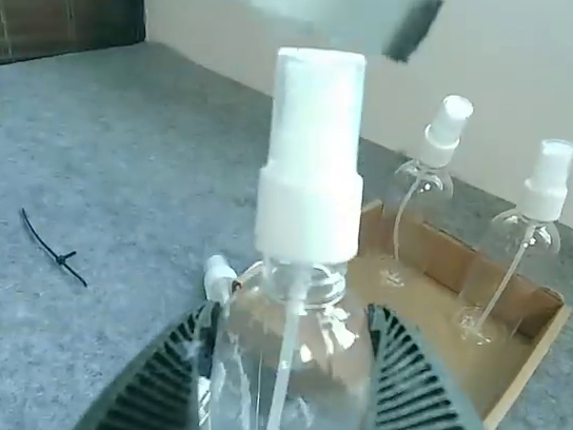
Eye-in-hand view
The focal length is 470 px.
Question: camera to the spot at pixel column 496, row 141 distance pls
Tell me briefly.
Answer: The spot at pixel column 496, row 141 appears at a camera distance of 45.8 cm.

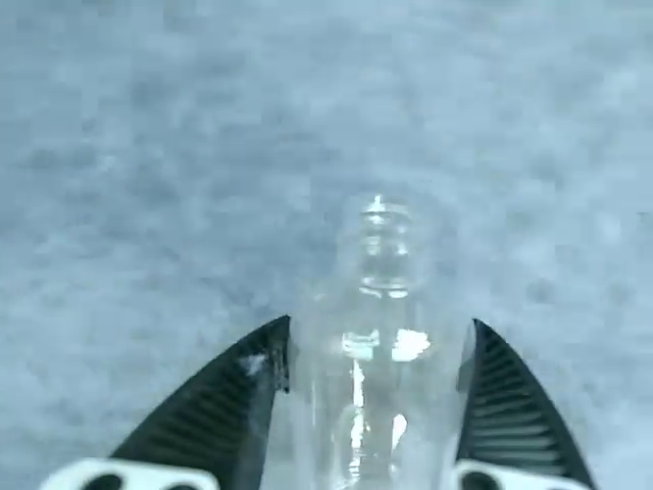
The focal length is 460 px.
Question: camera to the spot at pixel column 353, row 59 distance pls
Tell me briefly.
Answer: The spot at pixel column 353, row 59 appears at a camera distance of 10.3 cm.

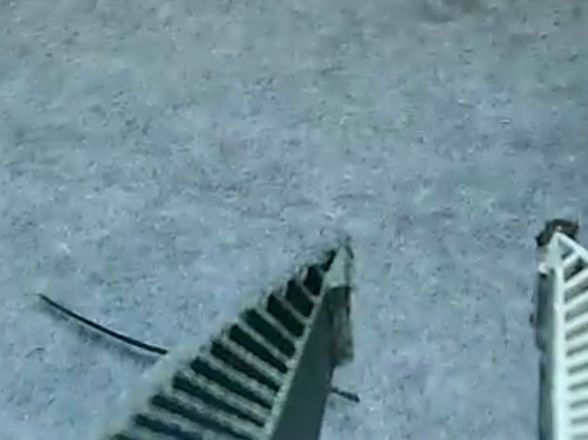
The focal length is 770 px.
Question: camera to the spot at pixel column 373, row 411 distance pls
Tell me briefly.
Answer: The spot at pixel column 373, row 411 appears at a camera distance of 21.9 cm.

